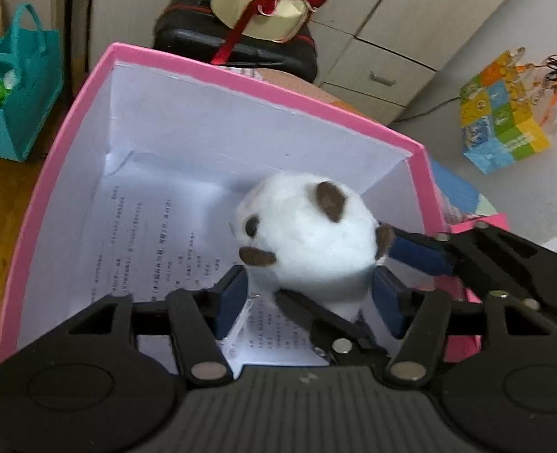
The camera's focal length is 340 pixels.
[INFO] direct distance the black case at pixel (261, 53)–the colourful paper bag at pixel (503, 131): 0.54 metres
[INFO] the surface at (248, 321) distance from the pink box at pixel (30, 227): 0.15 metres
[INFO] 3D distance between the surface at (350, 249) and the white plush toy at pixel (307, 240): 0.02 metres
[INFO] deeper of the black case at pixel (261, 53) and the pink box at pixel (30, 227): The black case
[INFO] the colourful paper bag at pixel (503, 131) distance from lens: 0.59 metres
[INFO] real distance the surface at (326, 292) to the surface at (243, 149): 0.12 metres
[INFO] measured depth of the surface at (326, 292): 0.14 metres
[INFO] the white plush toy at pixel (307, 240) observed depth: 0.14 metres
